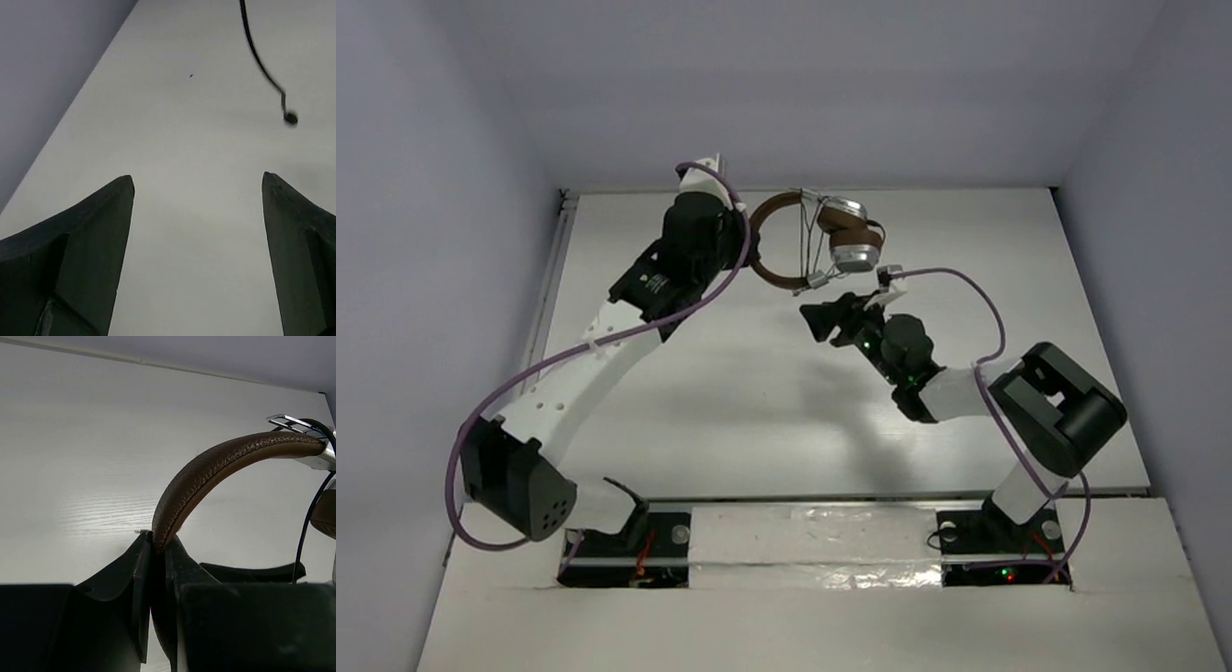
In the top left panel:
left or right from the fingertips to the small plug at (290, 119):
Right
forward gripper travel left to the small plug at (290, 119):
134 millimeters
